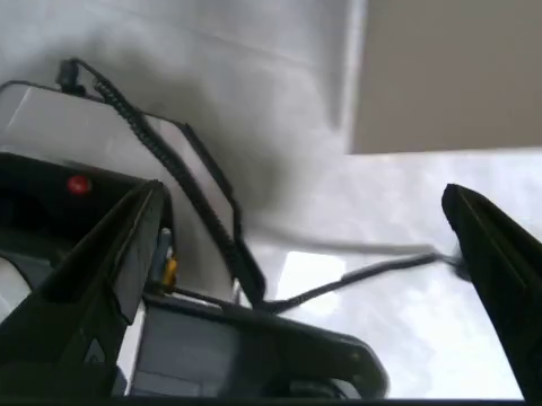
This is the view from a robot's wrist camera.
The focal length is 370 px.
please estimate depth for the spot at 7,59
75.8 centimetres
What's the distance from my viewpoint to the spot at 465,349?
82.4 centimetres
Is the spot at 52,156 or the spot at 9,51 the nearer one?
the spot at 52,156
